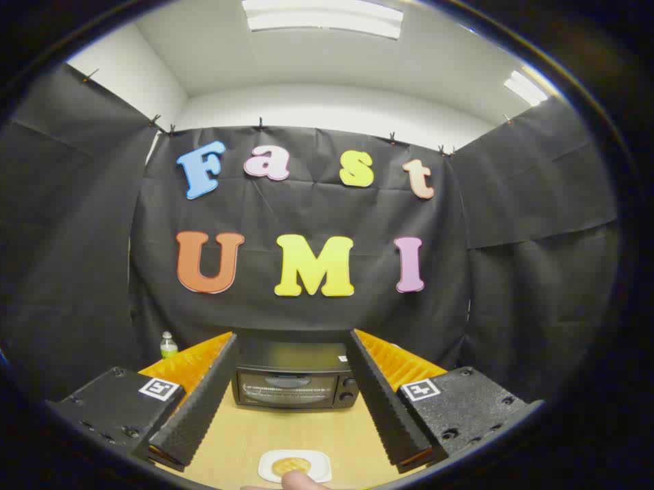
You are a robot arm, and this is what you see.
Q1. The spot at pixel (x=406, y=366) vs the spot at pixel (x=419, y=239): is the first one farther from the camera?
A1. no

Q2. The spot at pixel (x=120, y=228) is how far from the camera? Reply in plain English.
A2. About 68.4 centimetres from the camera.

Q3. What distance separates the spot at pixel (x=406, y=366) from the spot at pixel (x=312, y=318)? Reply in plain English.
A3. Somewhere around 85.1 centimetres.

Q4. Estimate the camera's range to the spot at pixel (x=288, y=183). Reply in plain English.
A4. It's about 105.1 centimetres away.

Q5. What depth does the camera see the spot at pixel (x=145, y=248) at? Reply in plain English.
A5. Its depth is about 76.5 centimetres.

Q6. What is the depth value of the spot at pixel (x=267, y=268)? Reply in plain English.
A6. Estimated at 91.6 centimetres.

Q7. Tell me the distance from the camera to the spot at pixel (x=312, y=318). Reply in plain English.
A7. Looks like 88.9 centimetres.

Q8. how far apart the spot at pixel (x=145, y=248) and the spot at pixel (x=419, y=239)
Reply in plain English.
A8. Around 135.4 centimetres.

